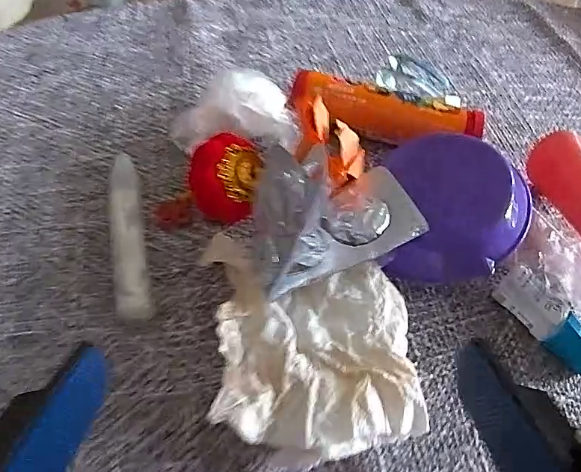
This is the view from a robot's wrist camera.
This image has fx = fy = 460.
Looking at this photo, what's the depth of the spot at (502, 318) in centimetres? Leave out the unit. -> 17.8
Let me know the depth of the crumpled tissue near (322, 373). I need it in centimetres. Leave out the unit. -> 14.5
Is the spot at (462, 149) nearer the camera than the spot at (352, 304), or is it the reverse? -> spot at (352, 304)
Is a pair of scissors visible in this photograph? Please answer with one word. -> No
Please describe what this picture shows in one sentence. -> A gripper with blue and black fingers is positioned over a grey fabric surface strewn with assorted small items, including a crumpled cream-coloured sheet, a torn silver wrapper, a purple round object, an orange tube and a red ornament.
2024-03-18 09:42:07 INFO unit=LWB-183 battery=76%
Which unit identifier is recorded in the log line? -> LWB-183
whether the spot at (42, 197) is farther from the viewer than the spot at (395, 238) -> yes
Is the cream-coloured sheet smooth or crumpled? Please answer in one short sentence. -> The cream-coloured sheet is crumpled.
